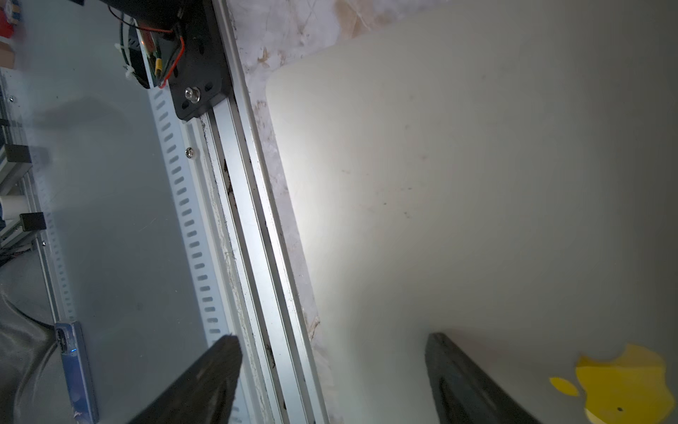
<question>Say the depth of point x=452, y=40. (in cm)</question>
<answer>Somewhere near 13.7 centimetres.</answer>
<question>Distance from camera to point x=200, y=48 minus distance to point x=361, y=60: what is it (cm)?</question>
<answer>That's about 4.9 centimetres.</answer>
<question>In this picture, how far from the camera is point x=237, y=197 (cm)?</question>
<answer>Point x=237, y=197 sits about 22.3 centimetres away.</answer>
<question>Next, the distance between point x=361, y=60 and point x=452, y=40. (in cm)</question>
<answer>Around 5.6 centimetres.</answer>
<question>Out of point x=499, y=99 and point x=309, y=69, which is closer in?</question>
<answer>Going with point x=499, y=99.</answer>
<question>Please report the distance between the lens and point x=82, y=382. (in cm)</question>
<answer>It's roughly 40.1 centimetres from the lens.</answer>
<question>How far do you reckon point x=200, y=48 is from point x=309, y=69 (cm)?</question>
<answer>About 11.1 centimetres.</answer>
